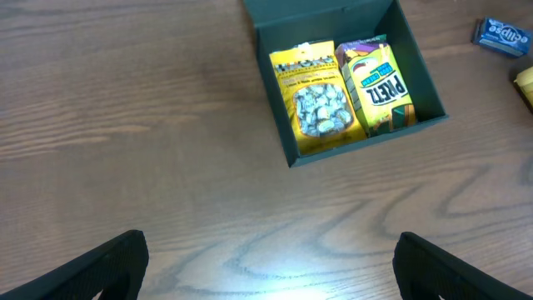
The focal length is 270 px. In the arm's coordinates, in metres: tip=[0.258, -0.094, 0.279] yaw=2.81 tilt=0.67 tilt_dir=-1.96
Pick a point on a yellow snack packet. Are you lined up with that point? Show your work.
Yellow snack packet: at (325, 123)
Going straight down, the gripper lands at: (258, 218)
Error right in the image: about 0.090 m
Error up in the image: about 0.128 m
Image right, in the arm's axes = (cos(yaw), sin(yaw)) = (cos(2.81), sin(2.81)) = (-0.946, 0.326)
Image up, in the arm's axes = (-sin(yaw), cos(yaw)) = (-0.326, -0.946)
Move = error right * image right + error up * image up = 0.090 * (-0.946, 0.326) + 0.128 * (-0.326, -0.946) = (-0.127, -0.092) m
Goal = tip + move = (0.258, -0.094) + (-0.127, -0.092) = (0.131, -0.186) m
Distance to move = sqrt((-0.127)^2 + (-0.092)^2) = 0.157 m
Lined up (within 0.02 m)? 0.157 >= 0.02, so no
